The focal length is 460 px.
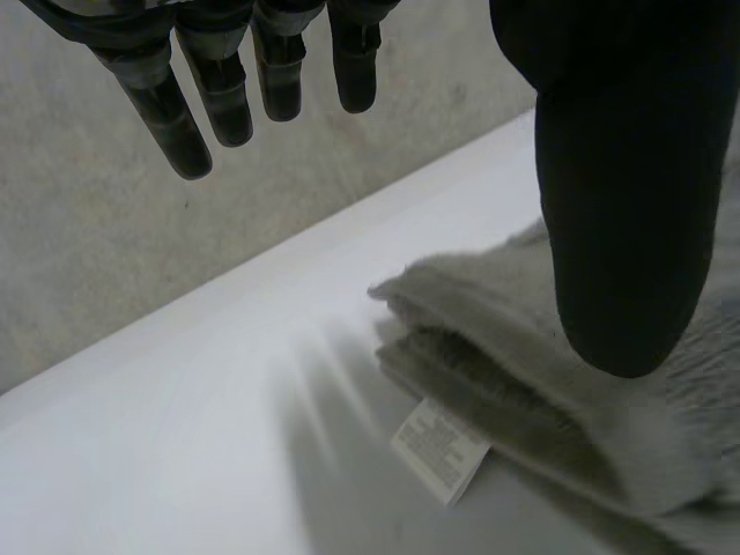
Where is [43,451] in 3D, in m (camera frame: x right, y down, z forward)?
(-0.282, 0.147, 0.387)

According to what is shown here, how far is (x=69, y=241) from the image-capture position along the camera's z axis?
1.845 ft

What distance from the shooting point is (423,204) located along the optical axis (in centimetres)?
52.8

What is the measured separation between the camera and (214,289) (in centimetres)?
58.3

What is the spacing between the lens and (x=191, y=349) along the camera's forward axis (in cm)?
44.4

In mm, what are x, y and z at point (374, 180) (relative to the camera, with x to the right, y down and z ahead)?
(4, -147, 665)

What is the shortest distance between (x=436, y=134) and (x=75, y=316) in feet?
1.831

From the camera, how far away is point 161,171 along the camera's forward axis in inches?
22.63

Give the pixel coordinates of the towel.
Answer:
[498, 337]

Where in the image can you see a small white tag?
[438, 449]

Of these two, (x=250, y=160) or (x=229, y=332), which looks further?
(x=250, y=160)

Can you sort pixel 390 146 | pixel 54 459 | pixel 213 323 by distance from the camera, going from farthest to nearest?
pixel 390 146 > pixel 213 323 > pixel 54 459

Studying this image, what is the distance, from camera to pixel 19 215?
0.538m

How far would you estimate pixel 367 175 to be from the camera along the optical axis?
66.0cm

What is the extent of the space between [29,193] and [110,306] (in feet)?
0.537

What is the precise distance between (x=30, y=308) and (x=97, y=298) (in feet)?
0.251

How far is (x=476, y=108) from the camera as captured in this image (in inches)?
27.06

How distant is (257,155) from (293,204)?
8.0 centimetres

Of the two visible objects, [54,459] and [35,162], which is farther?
[35,162]
